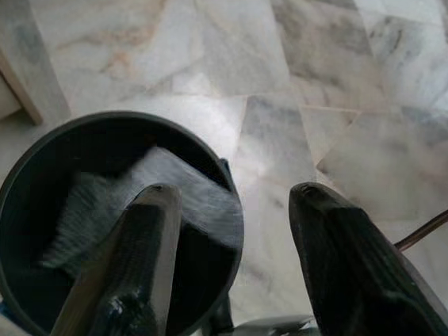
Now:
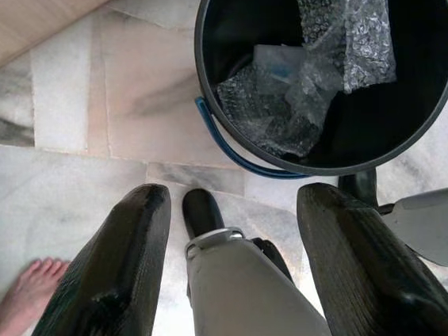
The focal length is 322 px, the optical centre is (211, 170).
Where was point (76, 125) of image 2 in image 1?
out of view
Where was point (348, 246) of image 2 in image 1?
on the gripper
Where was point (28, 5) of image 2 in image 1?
out of view
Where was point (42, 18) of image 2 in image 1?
out of view
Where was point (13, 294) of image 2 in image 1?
out of view
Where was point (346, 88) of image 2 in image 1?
hidden
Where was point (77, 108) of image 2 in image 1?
out of view
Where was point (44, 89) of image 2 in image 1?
out of view
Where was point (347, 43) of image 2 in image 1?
hidden
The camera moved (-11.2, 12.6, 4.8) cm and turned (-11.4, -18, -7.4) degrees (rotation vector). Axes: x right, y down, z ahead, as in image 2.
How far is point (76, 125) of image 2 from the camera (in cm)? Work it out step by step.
Match in image 1: out of view, so can't triangulate
Depth by eye ≈ 64.3 cm
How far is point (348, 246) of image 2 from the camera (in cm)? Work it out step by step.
Match in image 1: it moves with the camera, so can't triangulate
Depth by eye ≈ 6.8 cm
